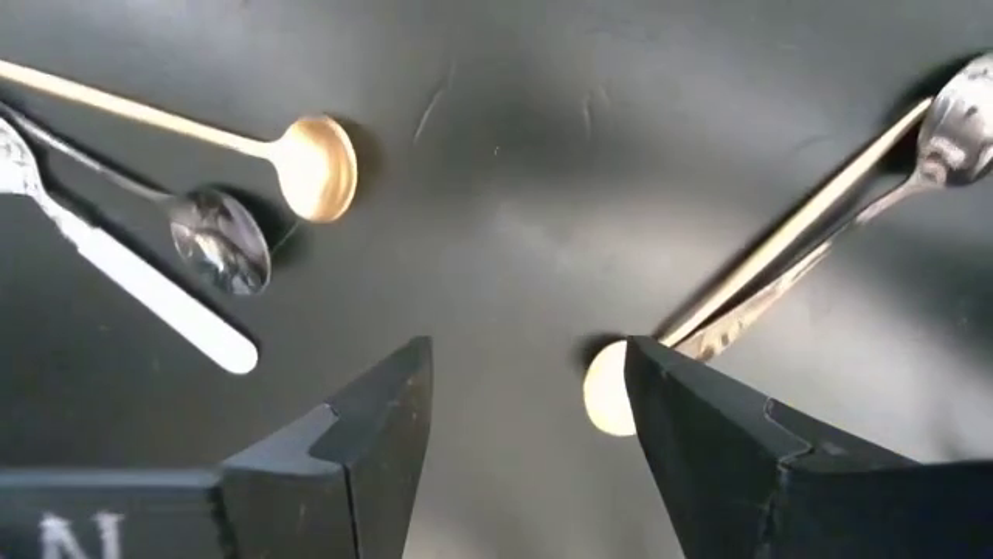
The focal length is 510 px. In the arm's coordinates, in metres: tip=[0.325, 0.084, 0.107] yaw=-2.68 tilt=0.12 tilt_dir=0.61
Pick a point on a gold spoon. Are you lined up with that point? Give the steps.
Gold spoon: at (312, 156)
Going straight down, the gripper lands at: (548, 228)
Error right in the image ≈ -0.090 m
Error up in the image ≈ 0.029 m
Image right, in the arm's axes = (cos(yaw), sin(yaw)) = (cos(-2.68), sin(-2.68)) = (-0.895, -0.445)
Image up, in the arm's axes = (-sin(yaw), cos(yaw)) = (0.445, -0.895)
Move = error right * image right + error up * image up = -0.090 * (-0.895, -0.445) + 0.029 * (0.445, -0.895) = (0.093, 0.014) m
New position = tip + move = (0.325, 0.084) + (0.093, 0.014) = (0.418, 0.098) m
Length of the move = sqrt(0.093^2 + 0.014^2) = 0.094 m
Lined up (within 0.02 m)? 0.094 >= 0.02, so no
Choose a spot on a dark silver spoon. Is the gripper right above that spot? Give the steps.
Dark silver spoon: at (219, 238)
Going straight down, the gripper lands at: (548, 228)
Error right in the image ≈ -0.127 m
Error up in the image ≈ -0.001 m
Image right, in the arm's axes = (cos(yaw), sin(yaw)) = (cos(-2.68), sin(-2.68)) = (-0.895, -0.445)
Image up, in the arm's axes = (-sin(yaw), cos(yaw)) = (0.445, -0.895)
Move = error right * image right + error up * image up = -0.127 * (-0.895, -0.445) + (-0.001) * (0.445, -0.895) = (0.113, 0.057) m
New position = tip + move = (0.325, 0.084) + (0.113, 0.057) = (0.438, 0.141) m
Length of the move = sqrt(0.113^2 + 0.057^2) = 0.127 m
Lined up (within 0.02 m)? 0.127 >= 0.02, so no
